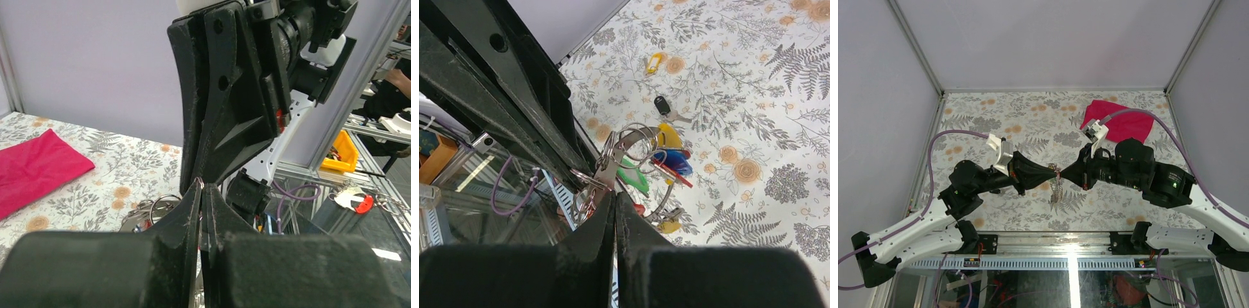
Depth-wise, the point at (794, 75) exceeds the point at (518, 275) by 17.5 inches.
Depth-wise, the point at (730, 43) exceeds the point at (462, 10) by 16.3 inches.
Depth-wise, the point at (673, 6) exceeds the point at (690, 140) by 4.9 inches.
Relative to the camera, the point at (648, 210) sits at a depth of 19.7 inches.
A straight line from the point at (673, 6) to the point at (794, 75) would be 12.2 inches long.
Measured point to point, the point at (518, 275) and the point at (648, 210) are 18.9 inches apart.
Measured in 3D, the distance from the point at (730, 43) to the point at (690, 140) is 8.2 inches.
